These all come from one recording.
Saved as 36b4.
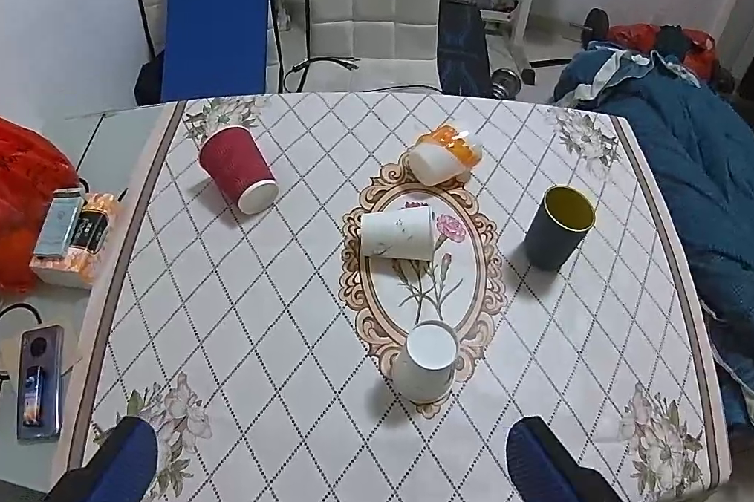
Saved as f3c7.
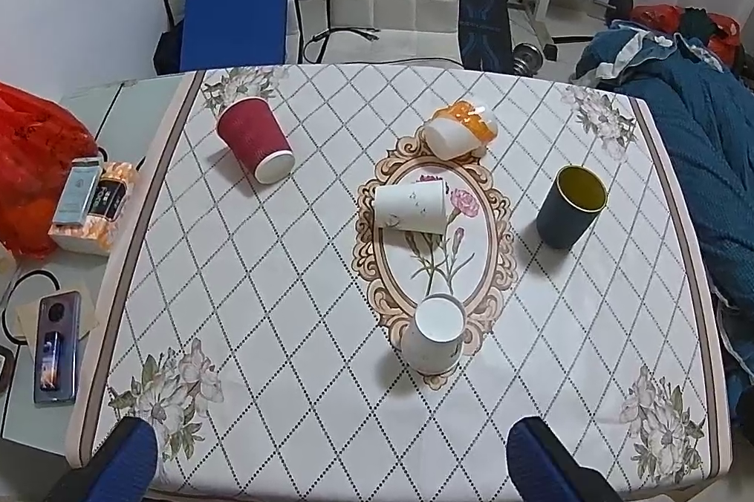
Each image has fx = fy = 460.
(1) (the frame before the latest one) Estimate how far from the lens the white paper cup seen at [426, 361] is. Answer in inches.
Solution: Approx. 17.2 inches.
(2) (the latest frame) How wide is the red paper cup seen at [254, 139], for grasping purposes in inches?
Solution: Approx. 3.1 inches.
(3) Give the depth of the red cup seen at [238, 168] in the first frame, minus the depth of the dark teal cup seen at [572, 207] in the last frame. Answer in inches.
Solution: 4.6 inches.
